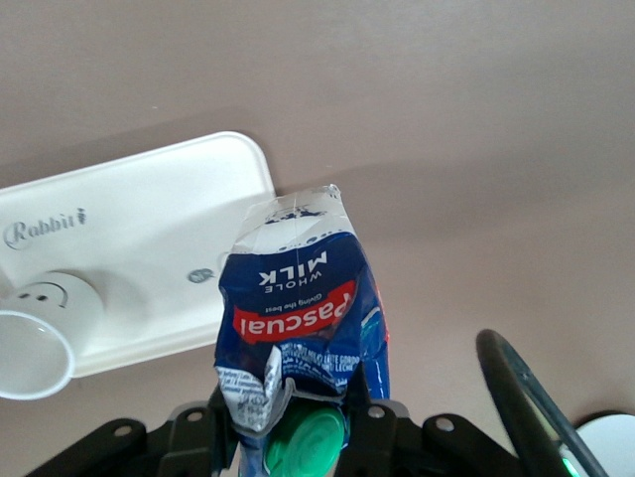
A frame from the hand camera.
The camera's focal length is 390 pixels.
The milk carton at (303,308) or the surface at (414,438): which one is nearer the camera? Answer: the surface at (414,438)
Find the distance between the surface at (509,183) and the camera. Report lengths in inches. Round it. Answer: 16 inches
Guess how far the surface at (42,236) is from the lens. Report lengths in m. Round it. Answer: 0.38 meters
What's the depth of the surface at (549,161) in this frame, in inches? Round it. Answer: 16 inches
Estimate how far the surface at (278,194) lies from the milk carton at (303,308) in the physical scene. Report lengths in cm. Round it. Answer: 28 centimeters
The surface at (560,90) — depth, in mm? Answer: 386 millimeters
